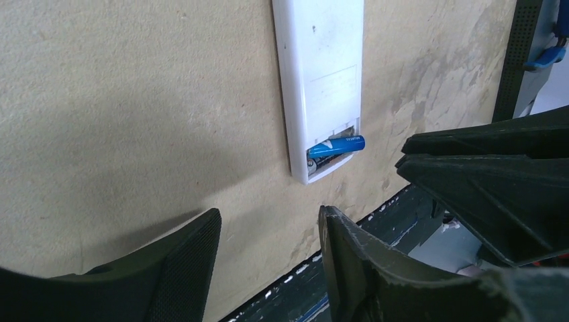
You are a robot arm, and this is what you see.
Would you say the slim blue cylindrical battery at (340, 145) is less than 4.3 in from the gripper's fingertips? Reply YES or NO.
YES
